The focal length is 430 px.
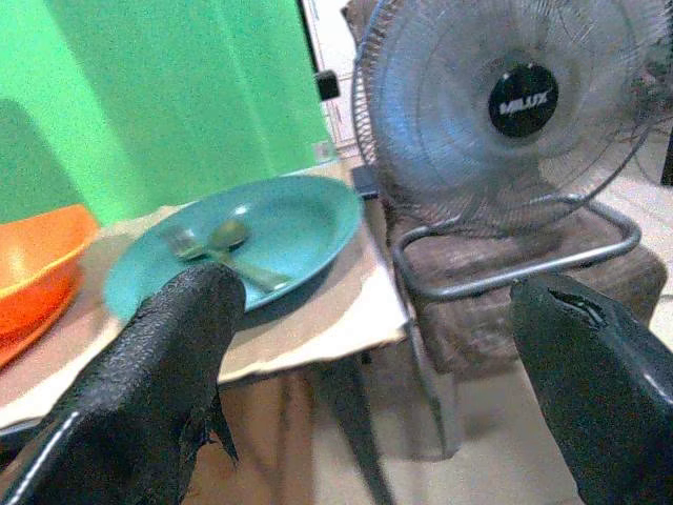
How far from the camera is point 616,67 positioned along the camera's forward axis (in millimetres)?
529

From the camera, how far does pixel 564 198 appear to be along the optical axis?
647mm

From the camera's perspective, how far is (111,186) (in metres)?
0.522

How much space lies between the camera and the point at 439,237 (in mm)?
755

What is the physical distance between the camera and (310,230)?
36.4cm

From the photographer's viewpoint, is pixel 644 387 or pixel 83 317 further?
pixel 83 317

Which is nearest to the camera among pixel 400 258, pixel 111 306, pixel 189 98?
pixel 111 306

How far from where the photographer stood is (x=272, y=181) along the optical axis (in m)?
0.427

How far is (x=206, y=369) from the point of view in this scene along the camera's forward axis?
8.0 cm

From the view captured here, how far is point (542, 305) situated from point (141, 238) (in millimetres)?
390

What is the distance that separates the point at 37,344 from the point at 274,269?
0.678ft

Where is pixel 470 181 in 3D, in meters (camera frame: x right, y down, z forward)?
(0.188, -0.104, 0.618)

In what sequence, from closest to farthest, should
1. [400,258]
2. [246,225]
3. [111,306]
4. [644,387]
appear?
[644,387] → [111,306] → [246,225] → [400,258]

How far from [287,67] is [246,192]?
0.493 ft

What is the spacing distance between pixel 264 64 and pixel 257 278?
10.38 inches

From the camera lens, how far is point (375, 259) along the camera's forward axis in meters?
0.323

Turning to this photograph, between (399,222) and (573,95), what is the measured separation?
35.3 centimetres

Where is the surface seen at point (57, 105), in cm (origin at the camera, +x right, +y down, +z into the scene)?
(-31.4, -16.4, 46.8)

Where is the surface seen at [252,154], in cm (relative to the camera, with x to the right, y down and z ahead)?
(-10.6, -12.0, 51.8)

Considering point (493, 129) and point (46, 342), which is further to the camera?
point (493, 129)

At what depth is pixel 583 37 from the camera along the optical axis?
0.511 meters

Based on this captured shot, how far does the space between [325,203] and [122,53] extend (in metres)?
0.285

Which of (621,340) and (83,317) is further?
(83,317)
